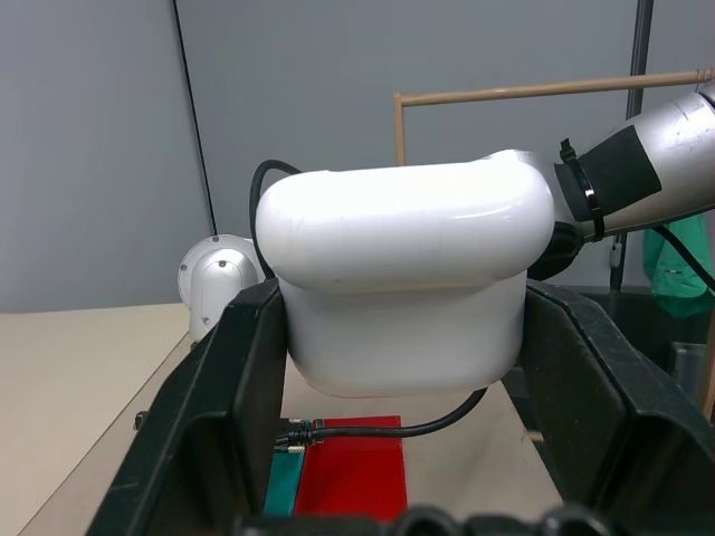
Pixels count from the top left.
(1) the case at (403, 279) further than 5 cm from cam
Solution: Yep.
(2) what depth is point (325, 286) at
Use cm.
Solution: About 7.7 cm.
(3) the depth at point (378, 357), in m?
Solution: About 0.090 m.
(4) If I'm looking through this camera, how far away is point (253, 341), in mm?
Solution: About 72 mm.
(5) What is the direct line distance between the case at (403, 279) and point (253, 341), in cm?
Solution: About 2.7 cm.
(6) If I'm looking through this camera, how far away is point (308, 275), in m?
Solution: About 0.075 m.
